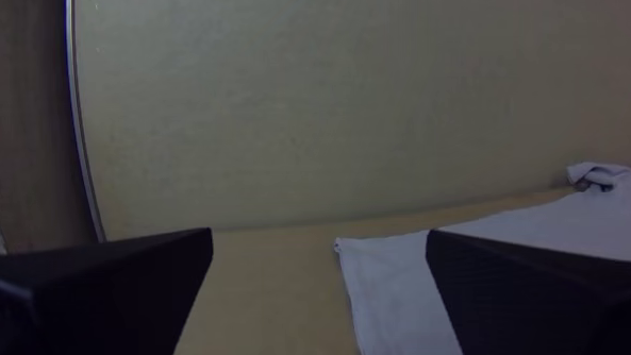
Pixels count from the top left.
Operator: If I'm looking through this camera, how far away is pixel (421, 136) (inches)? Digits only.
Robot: 22.4
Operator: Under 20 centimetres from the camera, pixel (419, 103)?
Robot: no
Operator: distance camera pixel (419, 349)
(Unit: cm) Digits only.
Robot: 27.1
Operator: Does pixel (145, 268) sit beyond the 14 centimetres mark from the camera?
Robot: no
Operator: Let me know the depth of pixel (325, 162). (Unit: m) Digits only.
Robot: 0.582
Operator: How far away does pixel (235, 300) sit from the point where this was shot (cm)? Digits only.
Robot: 36.7
